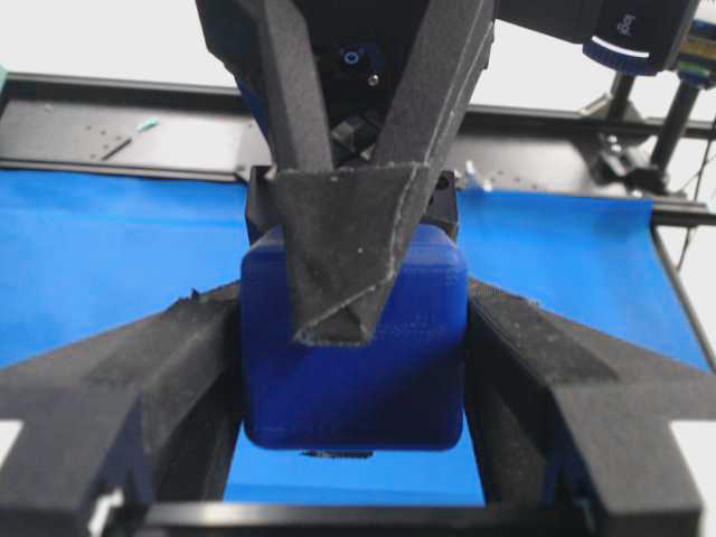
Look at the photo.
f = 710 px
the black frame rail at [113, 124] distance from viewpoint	766 mm
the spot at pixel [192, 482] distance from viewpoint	124 mm
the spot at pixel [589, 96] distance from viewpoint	877 mm
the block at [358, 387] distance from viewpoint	144 mm
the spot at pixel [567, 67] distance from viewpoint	932 mm
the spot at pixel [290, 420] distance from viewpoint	146 mm
